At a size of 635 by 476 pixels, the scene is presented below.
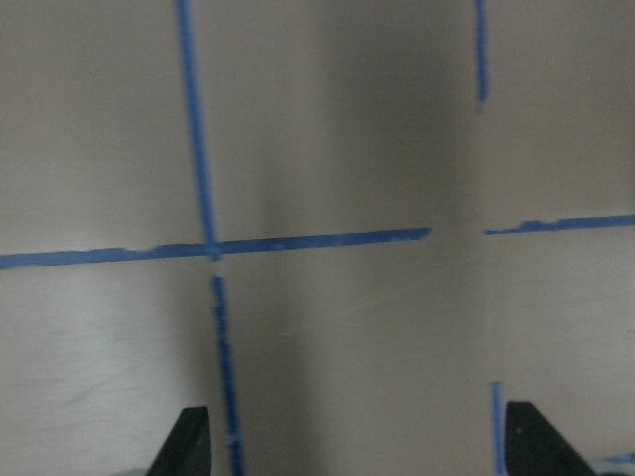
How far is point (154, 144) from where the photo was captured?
0.37 metres

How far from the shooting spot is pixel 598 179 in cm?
45.9

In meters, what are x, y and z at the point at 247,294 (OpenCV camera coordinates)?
(-0.057, 0.046, 0.393)

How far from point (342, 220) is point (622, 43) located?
319mm

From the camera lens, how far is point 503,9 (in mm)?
422

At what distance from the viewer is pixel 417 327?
429mm

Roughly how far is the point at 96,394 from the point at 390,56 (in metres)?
0.36

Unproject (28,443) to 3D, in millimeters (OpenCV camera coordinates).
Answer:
(-221, 157, 367)

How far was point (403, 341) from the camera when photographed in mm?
428

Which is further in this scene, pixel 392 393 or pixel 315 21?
pixel 392 393

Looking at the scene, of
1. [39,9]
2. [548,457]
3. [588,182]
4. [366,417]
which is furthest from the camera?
[588,182]

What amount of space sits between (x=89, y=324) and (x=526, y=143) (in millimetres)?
399

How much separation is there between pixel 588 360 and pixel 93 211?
0.47m

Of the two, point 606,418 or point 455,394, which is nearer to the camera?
point 455,394

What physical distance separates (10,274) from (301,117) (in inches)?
9.74

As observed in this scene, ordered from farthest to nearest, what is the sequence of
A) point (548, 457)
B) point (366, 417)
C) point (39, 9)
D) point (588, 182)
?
1. point (588, 182)
2. point (366, 417)
3. point (39, 9)
4. point (548, 457)

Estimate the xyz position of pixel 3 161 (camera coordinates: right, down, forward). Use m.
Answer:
(-0.224, -0.055, 0.345)

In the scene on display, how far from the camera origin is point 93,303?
14.46 inches

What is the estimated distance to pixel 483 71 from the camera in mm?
423

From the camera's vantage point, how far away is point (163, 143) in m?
0.37

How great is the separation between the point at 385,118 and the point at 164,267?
21.7 cm

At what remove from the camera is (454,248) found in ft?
1.41

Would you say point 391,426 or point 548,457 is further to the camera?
point 391,426
